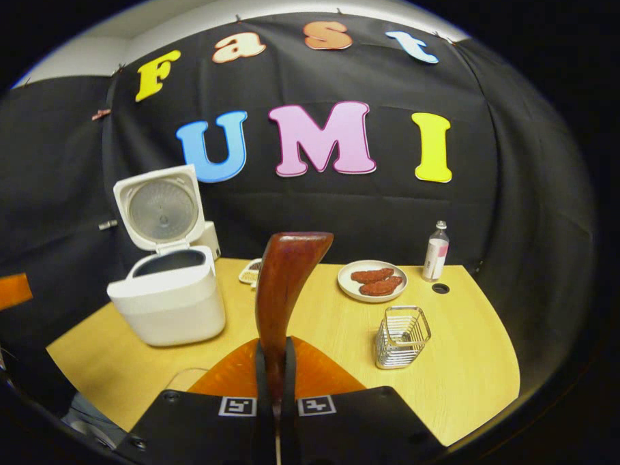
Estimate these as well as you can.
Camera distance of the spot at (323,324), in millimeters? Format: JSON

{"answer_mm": 460}

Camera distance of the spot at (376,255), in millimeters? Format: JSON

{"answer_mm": 847}

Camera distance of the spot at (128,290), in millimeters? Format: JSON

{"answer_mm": 280}

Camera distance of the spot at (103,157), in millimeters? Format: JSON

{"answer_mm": 600}

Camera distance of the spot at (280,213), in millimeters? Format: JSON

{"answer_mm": 825}

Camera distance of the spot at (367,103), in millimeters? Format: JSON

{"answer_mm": 656}

